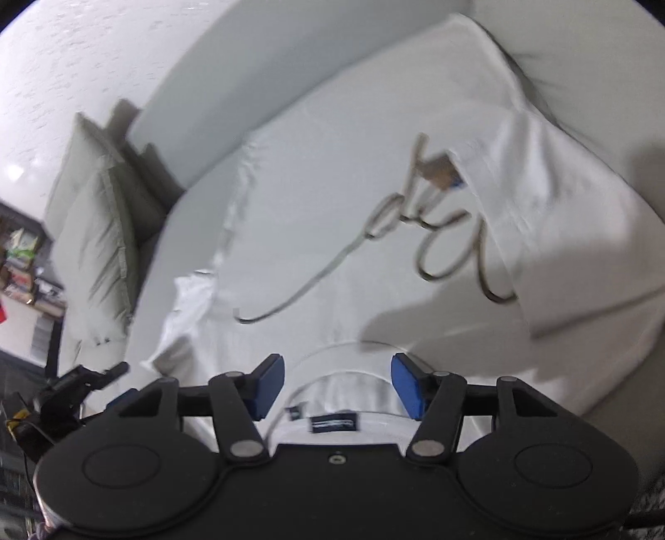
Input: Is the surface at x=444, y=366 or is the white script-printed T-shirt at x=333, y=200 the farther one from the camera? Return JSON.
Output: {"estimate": "white script-printed T-shirt at x=333, y=200"}
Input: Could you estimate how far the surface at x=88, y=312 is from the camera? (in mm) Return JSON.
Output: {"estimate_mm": 667}
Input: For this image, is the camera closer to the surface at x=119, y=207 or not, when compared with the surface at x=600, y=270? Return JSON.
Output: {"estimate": false}
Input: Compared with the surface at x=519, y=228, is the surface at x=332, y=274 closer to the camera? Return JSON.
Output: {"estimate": false}
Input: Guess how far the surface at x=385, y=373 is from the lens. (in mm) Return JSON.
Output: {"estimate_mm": 184}
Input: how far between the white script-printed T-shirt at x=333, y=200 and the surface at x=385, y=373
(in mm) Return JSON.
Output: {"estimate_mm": 196}
